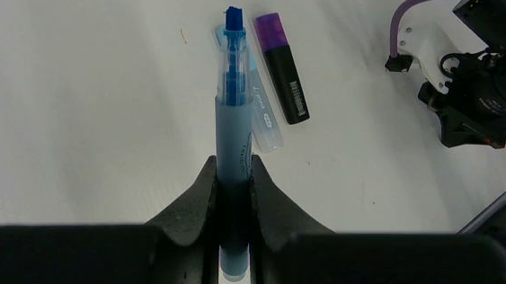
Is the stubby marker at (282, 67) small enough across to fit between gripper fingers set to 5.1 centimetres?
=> yes
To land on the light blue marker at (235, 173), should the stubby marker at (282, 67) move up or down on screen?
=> down
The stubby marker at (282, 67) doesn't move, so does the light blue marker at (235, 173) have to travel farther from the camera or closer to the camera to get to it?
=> farther
